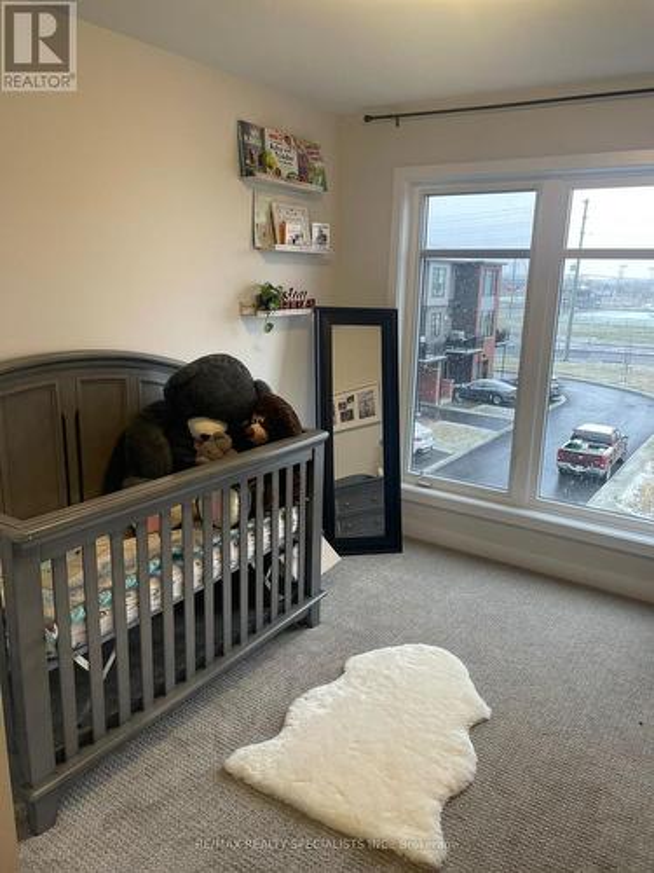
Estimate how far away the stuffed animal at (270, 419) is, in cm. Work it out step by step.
Opposite edges: (245, 430), (302, 430)
Real size ≈ 22.4 cm
Size in pixels = 302 - 245 = 57 px
Focal length ≈ 630 px
Depth = focal length · real size / size in pixels = 630 · 22.4 / 57 = 247.6 cm
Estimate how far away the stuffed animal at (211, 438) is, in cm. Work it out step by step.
Opposite edges: (204, 417), (214, 462)
Real size ≈ 17.5 cm
Size in pixels = √((214 - 204)² + (462 - 417)²) = 46 px
Depth = focal length · real size / size in pixels = 630 · 17.5 / 46 = 239.7 cm
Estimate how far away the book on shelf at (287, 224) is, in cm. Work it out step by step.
Opposite edges: (290, 204), (290, 247)
Real size ≈ 21.0 cm
Size in pixels = 247 - 204 = 43 px
Depth = focal length · real size / size in pixels = 630 · 21.0 / 43 = 307.7 cm
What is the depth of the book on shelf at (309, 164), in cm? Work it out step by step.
Opposite edges: (297, 138), (325, 191)
Real size ≈ 30.0 cm
Size in pixels = √((325 - 297)² + (191 - 138)²) = 60 px
Depth = focal length · real size / size in pixels = 630 · 30.0 / 60 = 315.0 cm
